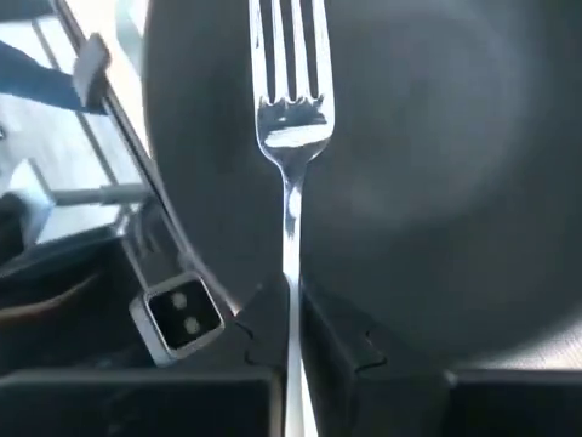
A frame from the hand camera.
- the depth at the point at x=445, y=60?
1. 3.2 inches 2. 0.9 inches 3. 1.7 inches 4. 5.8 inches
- 4
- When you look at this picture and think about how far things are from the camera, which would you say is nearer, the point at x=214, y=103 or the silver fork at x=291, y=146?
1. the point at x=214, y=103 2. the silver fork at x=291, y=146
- 2
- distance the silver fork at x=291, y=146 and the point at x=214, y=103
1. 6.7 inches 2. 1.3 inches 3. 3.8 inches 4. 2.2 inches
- 4
